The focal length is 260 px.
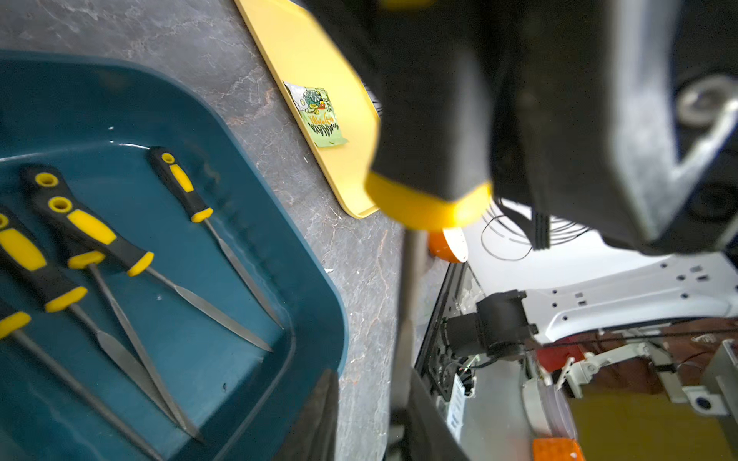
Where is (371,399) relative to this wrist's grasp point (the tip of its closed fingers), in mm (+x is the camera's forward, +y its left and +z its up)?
(201, -5, -129)

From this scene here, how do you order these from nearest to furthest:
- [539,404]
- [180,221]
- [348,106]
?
[180,221] < [348,106] < [539,404]

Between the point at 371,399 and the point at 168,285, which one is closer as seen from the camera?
the point at 168,285

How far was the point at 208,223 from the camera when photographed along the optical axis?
0.219 meters

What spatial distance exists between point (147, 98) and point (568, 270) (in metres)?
0.821

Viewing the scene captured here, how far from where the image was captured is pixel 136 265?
16.3 cm

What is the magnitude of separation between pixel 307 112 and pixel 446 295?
0.410 metres

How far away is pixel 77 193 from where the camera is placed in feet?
0.551

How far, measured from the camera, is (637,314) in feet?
0.982

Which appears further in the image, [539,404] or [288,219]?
[539,404]

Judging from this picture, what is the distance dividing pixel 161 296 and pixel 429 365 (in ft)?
1.140

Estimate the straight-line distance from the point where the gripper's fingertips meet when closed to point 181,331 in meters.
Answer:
0.160

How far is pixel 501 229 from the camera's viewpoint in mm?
668

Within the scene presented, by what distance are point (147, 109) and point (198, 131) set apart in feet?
0.103

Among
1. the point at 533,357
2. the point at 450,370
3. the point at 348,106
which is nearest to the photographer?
the point at 450,370

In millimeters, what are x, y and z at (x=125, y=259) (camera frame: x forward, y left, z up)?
(160, 150, -15)

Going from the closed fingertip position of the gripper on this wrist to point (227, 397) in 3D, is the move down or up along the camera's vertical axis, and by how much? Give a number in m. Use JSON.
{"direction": "down", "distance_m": 0.064}

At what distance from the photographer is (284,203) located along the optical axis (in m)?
0.304

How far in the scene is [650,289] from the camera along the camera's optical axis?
0.952ft

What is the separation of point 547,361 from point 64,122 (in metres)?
1.095

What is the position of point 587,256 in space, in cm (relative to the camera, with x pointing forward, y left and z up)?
(61.4, -52.9, -5.1)

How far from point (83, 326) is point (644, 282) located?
1.662 ft

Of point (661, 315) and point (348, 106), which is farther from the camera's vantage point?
point (348, 106)

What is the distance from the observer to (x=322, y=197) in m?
0.361

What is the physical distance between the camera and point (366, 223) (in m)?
0.418

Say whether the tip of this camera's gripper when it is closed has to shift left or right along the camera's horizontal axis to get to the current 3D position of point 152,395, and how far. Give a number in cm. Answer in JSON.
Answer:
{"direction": "left", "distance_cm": 13.3}

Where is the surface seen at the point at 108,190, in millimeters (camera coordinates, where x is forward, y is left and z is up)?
(180, 181, 28)
